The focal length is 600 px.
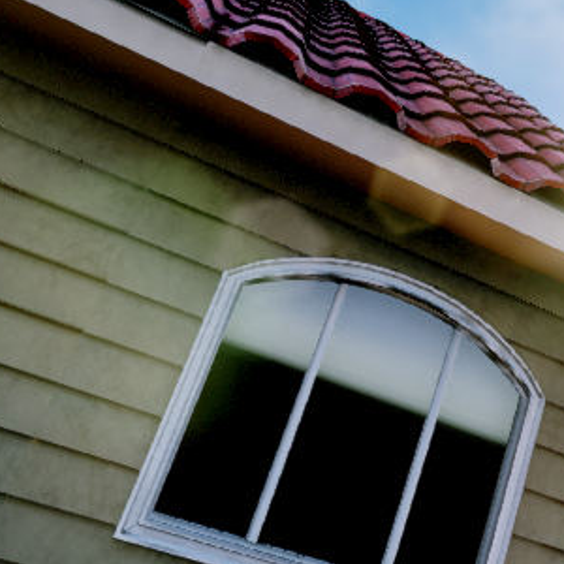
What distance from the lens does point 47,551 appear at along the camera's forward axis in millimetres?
2952

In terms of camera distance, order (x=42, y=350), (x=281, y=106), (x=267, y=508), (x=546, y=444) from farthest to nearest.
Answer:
(x=546, y=444) → (x=267, y=508) → (x=42, y=350) → (x=281, y=106)

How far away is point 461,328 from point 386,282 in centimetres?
54

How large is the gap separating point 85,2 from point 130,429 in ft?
6.41

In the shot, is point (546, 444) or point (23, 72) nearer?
point (23, 72)

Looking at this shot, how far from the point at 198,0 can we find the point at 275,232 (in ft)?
3.94

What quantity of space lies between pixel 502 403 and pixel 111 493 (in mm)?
2132

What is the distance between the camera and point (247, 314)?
322cm

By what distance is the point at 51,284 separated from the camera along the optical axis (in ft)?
9.85

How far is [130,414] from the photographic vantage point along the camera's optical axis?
120 inches

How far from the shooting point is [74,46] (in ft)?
9.38

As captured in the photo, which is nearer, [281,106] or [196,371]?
[281,106]

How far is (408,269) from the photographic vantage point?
3.35 meters

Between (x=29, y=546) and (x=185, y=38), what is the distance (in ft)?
7.73

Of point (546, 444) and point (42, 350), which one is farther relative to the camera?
point (546, 444)

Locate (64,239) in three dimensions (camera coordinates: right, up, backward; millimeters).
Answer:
(-1021, 224, -3017)

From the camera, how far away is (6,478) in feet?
9.62

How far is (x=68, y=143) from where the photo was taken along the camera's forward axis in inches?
119

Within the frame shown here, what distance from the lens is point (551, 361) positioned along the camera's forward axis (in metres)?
3.51

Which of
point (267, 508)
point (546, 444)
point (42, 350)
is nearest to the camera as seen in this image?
point (42, 350)

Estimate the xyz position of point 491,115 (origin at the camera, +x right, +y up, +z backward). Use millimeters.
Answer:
(1510, 1202, -4069)

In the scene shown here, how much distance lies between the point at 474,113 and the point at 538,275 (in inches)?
51.2

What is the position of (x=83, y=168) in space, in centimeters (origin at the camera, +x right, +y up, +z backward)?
(-96, 58, -305)
